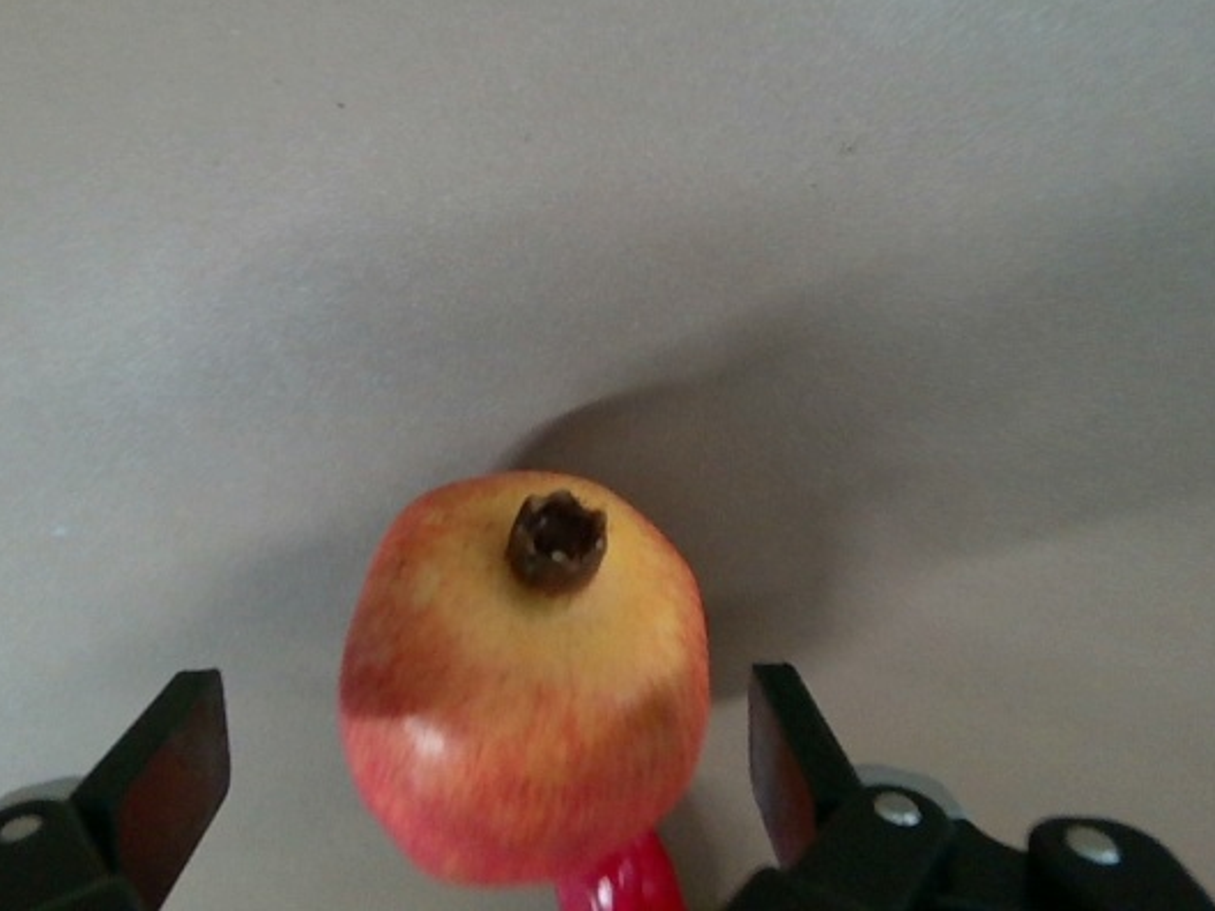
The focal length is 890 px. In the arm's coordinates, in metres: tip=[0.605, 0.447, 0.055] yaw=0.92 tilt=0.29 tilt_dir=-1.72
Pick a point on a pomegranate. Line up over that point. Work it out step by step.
Pomegranate: at (523, 677)
Spot straight below the gripper: (490, 686)
Gap right in the image: about 0.009 m
Gap up in the image: about 0.009 m
Image right, in the arm's axes = (cos(yaw), sin(yaw)) = (cos(0.92), sin(0.92)) = (0.606, 0.796)
Image up, in the arm's axes = (-sin(yaw), cos(yaw)) = (-0.796, 0.606)
Move = gap right * image right + gap up * image up = 0.009 * (0.606, 0.796) + 0.009 * (-0.796, 0.606) = (-0.002, 0.013) m
Goal = tip + move = (0.605, 0.447) + (-0.002, 0.013) = (0.603, 0.460) m
Length of the move = sqrt((-0.002)^2 + 0.013^2) = 0.013 m
Lined up already (within 0.02 m)? 0.013 < 0.02, so yes
